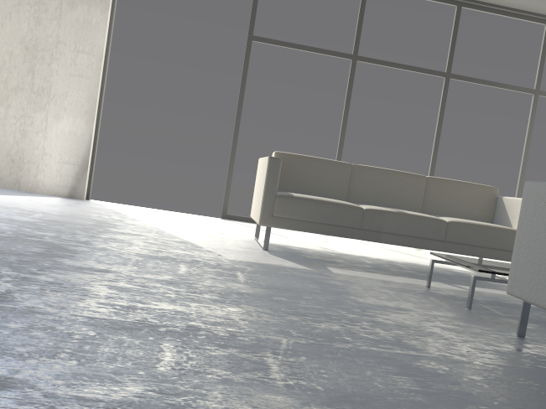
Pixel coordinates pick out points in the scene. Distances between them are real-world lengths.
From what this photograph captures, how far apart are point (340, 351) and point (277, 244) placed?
3.23m

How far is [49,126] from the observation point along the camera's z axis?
687 cm

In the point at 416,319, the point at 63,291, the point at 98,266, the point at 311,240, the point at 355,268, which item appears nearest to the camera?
the point at 63,291

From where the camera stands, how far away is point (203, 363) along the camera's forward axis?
1.74m

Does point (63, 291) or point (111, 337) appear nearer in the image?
point (111, 337)

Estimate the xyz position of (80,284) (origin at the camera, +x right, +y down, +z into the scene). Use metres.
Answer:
(-0.65, 0.27, 2.56)

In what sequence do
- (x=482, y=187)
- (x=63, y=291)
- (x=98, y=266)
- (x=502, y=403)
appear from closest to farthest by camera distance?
(x=502, y=403)
(x=63, y=291)
(x=98, y=266)
(x=482, y=187)

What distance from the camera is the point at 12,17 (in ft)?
22.3

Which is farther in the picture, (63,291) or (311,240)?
(311,240)

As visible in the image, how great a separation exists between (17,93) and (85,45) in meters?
0.74

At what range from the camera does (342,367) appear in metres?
1.89

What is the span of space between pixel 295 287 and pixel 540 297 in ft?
3.66

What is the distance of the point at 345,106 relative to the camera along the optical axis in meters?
7.28

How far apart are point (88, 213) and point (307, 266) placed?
210 centimetres

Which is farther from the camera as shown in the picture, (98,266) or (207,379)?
(98,266)

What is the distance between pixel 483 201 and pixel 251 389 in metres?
4.21

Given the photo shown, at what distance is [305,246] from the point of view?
215 inches

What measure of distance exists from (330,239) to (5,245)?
3.81m

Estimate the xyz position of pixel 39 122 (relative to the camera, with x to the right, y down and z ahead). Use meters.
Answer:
(-2.07, -0.72, 6.87)

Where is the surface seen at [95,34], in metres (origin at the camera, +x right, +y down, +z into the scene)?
(-1.58, -1.51, 6.87)

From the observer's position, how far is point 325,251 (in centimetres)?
535

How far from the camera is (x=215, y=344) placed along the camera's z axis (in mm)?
1946

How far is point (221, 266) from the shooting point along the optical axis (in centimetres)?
361
